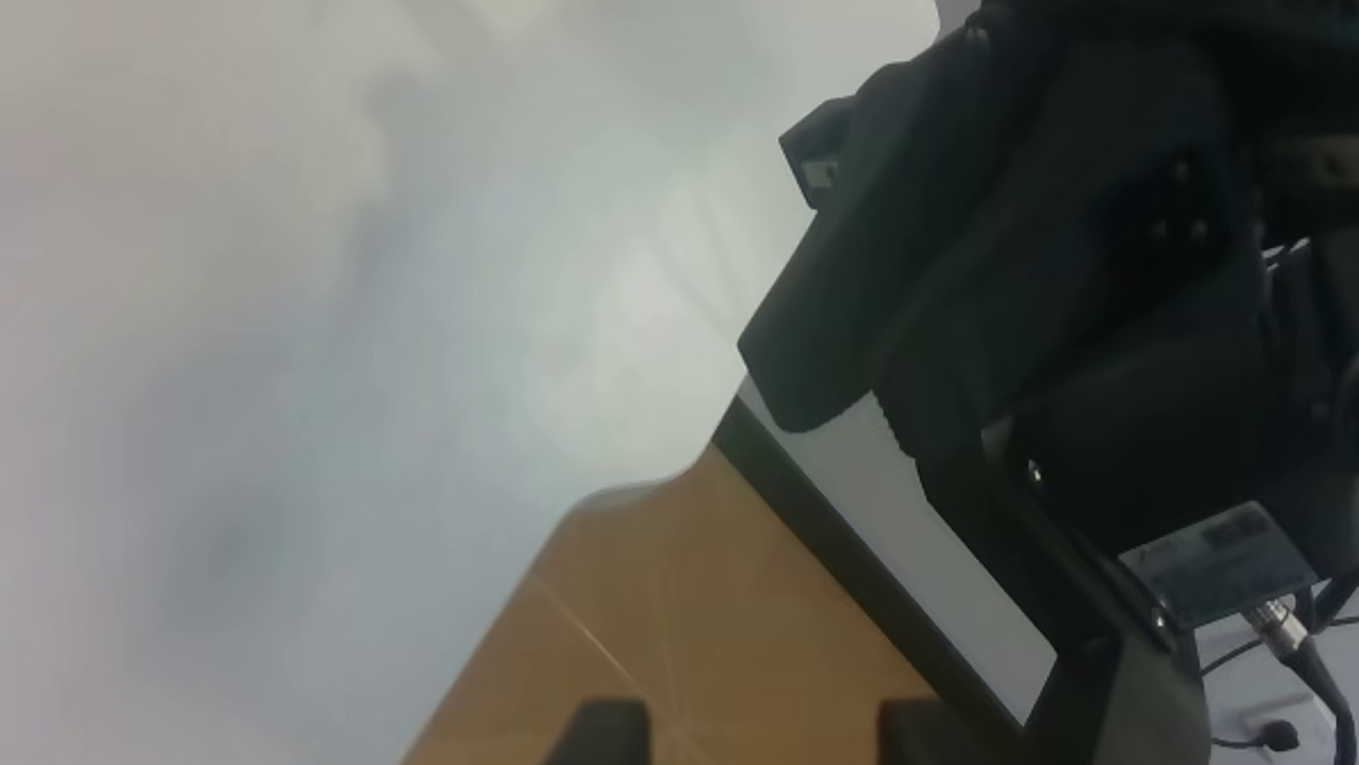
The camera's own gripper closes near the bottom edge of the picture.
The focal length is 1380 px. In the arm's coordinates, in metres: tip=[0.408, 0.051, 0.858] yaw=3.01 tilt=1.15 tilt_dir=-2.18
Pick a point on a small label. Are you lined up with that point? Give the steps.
Small label: at (1219, 556)
Going straight down, the gripper lands: below the image
Offset right in the image ≈ 0.309 m
Offset up in the image ≈ 0.144 m
Image right, in the arm's axes = (cos(yaw), sin(yaw)) = (cos(3.01), sin(3.01)) = (-0.991, 0.131)
Image up, in the arm's axes = (-sin(yaw), cos(yaw)) = (-0.131, -0.991)
Move = offset right × image right + offset up × image up = 0.309 × (-0.991, 0.131) + 0.144 × (-0.131, -0.991) = (-0.325, -0.102) m
Target = tip + move = (0.408, 0.051) + (-0.325, -0.102) = (0.083, -0.051) m
Distance to move = √((-0.325)² + (-0.102)²) = 0.341 m
Lined up (within 0.02 m)? 0.341 ≥ 0.02, so no
